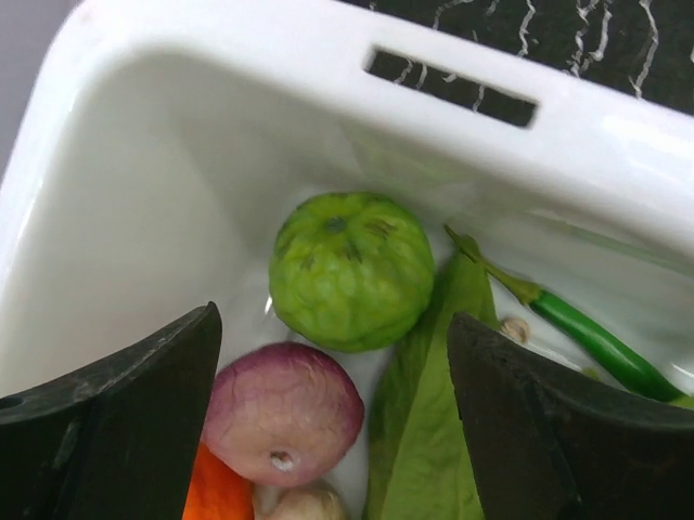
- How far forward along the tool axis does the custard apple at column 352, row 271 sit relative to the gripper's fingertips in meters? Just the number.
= 0.03
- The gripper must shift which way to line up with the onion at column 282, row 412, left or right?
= left
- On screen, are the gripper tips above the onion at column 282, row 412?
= yes
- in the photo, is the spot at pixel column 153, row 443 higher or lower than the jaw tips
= lower
